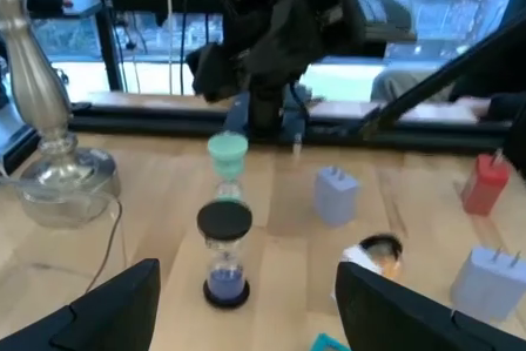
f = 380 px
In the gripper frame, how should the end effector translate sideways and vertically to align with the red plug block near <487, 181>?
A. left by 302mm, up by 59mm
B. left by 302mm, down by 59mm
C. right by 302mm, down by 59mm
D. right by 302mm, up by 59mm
C
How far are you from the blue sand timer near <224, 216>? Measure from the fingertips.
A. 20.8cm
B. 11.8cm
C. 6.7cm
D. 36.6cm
A
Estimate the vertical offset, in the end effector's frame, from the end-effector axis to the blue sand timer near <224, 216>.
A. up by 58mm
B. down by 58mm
B
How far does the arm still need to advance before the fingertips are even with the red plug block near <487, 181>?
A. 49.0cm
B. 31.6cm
B
